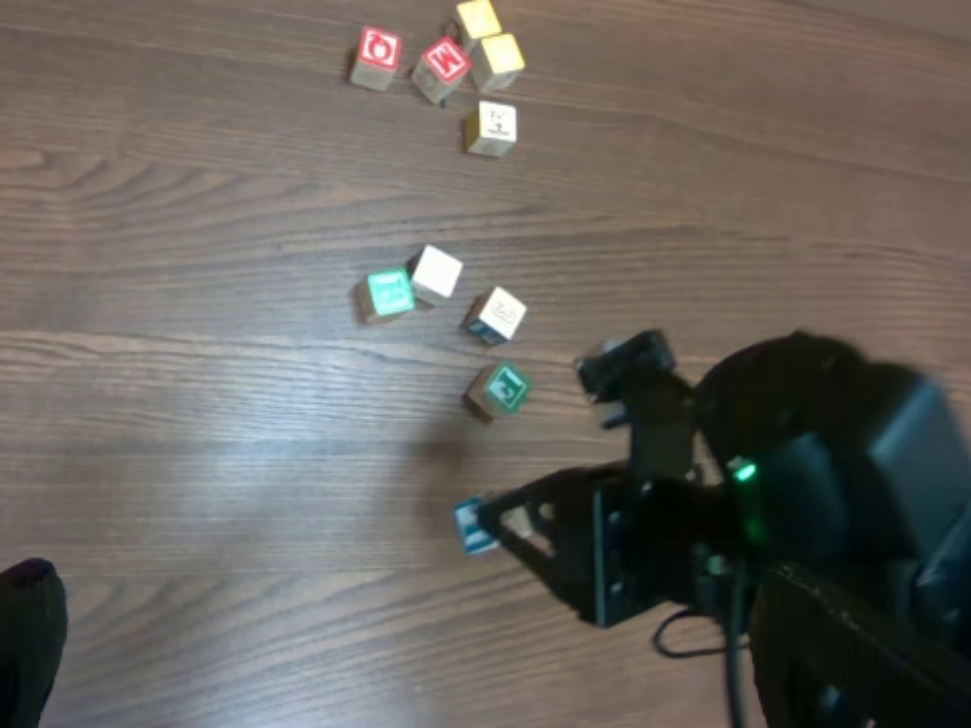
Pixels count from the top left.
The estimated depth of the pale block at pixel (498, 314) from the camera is 0.485 metres.
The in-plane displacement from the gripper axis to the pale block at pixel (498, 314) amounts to 0.073 metres right and 0.108 metres down.
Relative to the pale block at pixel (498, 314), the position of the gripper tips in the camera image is lower.
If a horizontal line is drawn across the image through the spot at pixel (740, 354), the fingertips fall below it.
